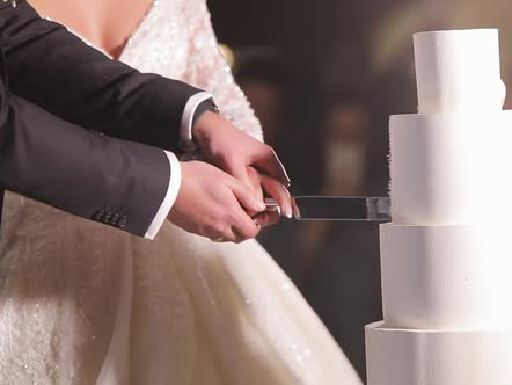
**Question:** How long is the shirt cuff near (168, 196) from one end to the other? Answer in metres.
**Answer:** 0.10

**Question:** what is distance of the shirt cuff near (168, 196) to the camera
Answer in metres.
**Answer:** 1.86

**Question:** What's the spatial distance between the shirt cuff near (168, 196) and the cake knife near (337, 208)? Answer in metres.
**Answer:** 0.23

